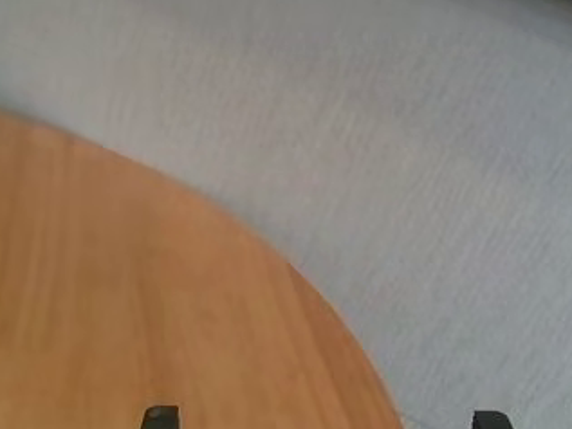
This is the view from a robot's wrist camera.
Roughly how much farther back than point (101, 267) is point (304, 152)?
4.2 inches

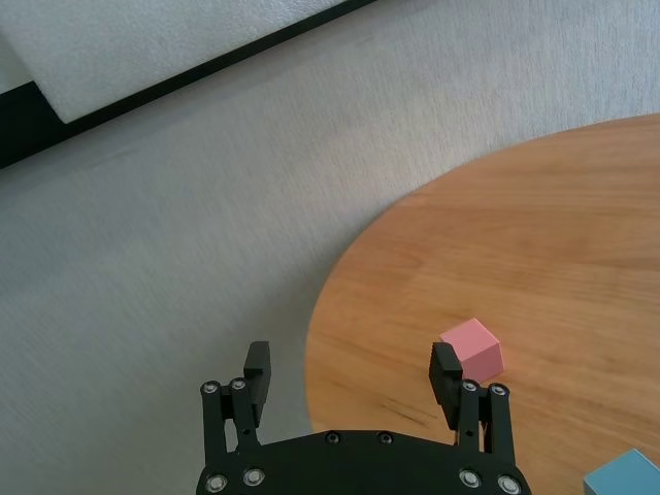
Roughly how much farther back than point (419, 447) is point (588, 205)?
11.6 inches

